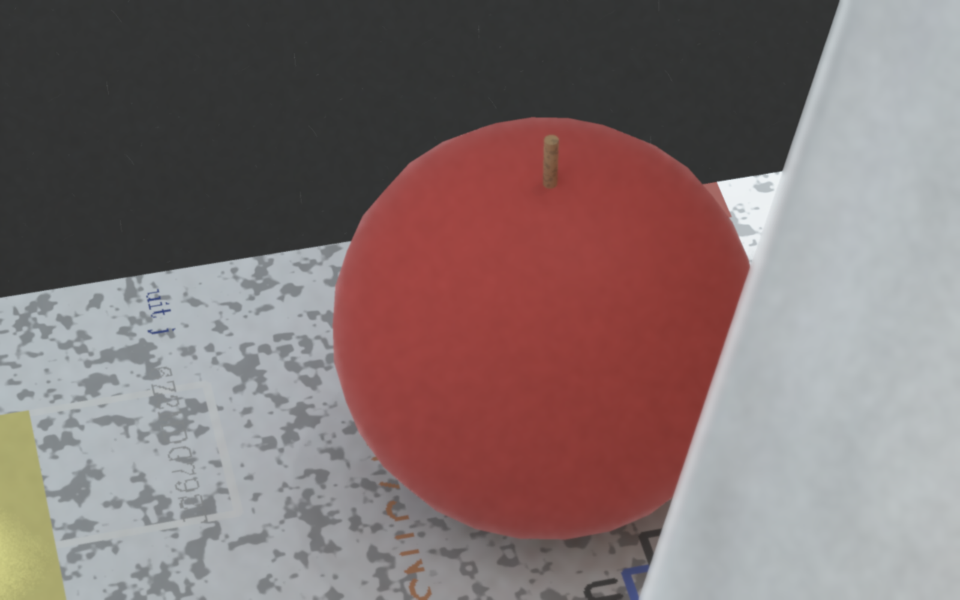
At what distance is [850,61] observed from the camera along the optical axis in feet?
0.923

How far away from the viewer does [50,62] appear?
1054 mm

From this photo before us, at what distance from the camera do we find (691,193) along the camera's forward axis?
57.6cm

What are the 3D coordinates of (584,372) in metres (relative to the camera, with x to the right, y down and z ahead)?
(0.018, 0.012, 0.554)

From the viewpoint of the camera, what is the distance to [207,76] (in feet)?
3.524

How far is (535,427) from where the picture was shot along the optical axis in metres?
0.557

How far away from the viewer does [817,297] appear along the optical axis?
28.5 centimetres

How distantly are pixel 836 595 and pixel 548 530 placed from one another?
292 mm

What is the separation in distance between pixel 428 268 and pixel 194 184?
0.553m

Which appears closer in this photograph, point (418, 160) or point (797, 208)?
point (797, 208)

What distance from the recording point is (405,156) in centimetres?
112.0

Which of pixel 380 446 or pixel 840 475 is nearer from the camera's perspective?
pixel 840 475

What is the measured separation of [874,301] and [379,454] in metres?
0.310

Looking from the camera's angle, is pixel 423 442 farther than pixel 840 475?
Yes

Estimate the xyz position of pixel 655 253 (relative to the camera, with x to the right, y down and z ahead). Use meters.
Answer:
(0.030, -0.008, 0.561)

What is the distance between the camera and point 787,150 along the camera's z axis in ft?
3.812

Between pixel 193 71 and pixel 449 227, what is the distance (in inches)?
20.44

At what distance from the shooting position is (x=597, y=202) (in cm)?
56.4

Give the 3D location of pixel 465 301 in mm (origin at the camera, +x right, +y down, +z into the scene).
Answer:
(-2, 0, 556)

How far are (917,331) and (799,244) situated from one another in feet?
0.057
